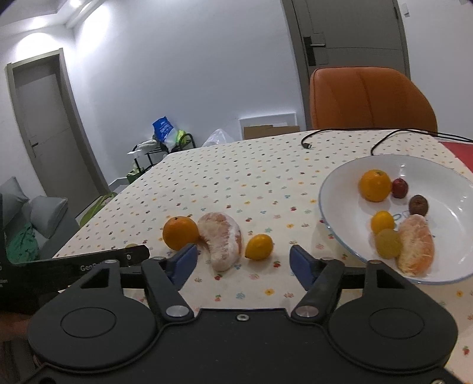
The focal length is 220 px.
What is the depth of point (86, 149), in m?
2.144
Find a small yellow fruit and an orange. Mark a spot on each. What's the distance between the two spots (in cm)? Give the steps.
Small yellow fruit: at (258, 247), depth ≈ 20.2 cm
Orange: at (375, 183), depth ≈ 21.8 cm
Difference across the image ≈ 14.9 cm
Depth difference = 21.8 − 20.2 = 1.6 cm
Straight-line distance = √(difference across the image² + depth difference²) = √(14.9² + 1.6²) = 15.0 cm
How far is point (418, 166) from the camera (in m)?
0.222
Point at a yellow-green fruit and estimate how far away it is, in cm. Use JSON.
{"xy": [388, 243], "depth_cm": 15.4}
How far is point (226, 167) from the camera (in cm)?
42.5
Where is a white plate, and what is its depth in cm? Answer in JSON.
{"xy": [347, 214], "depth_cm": 21.6}
